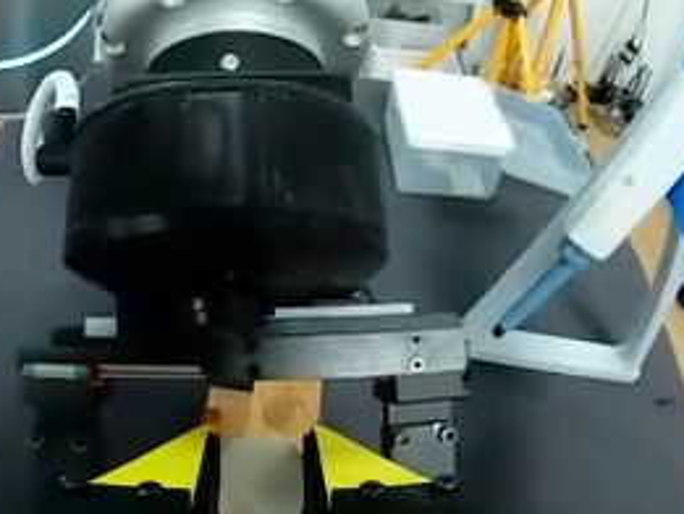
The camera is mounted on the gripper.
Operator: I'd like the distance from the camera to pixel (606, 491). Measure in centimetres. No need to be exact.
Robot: Roughly 34 centimetres.
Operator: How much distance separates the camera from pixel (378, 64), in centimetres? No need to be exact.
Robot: Estimated at 186 centimetres.
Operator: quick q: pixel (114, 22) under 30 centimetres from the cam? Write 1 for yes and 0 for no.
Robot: 1
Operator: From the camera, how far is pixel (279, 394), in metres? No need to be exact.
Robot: Looks like 0.27 metres.
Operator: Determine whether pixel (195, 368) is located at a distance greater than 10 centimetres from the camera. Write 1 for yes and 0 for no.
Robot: 1
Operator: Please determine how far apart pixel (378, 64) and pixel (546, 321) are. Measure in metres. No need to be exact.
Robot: Roughly 1.59 metres in a straight line.
